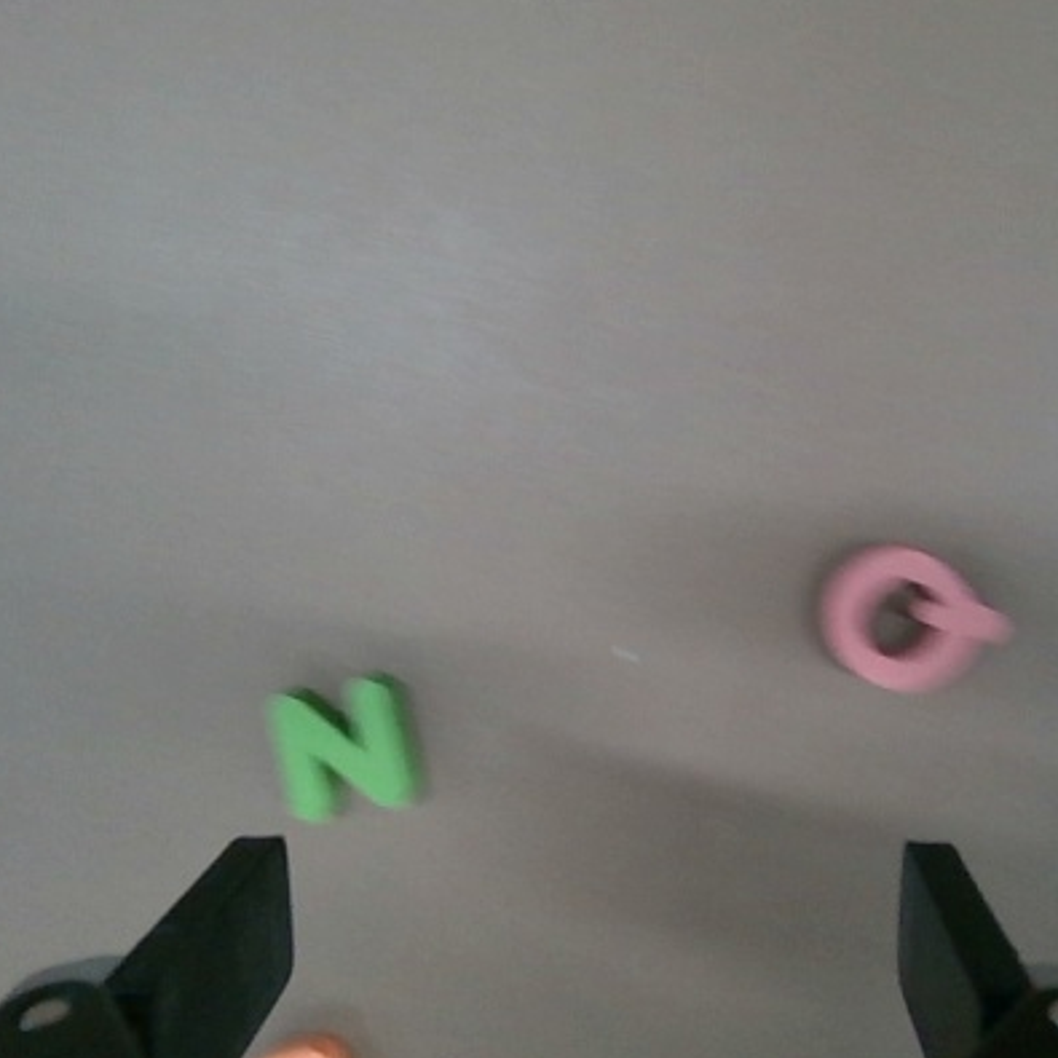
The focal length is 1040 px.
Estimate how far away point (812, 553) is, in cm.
24.6
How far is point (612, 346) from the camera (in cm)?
24.6
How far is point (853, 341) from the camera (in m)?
0.24
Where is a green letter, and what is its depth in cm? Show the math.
Position in the image: (325, 751)
Edge pixels: (281, 762), (410, 737)
Span in pixels = sqrt((410 - 281)**2 + (762 - 737)**2) = 131 px
Physical span ~ 3.2 cm
Distance from the camera = focal length * physical span / span in pixels = 1040 * 3.2 / 131 = 25.4 cm
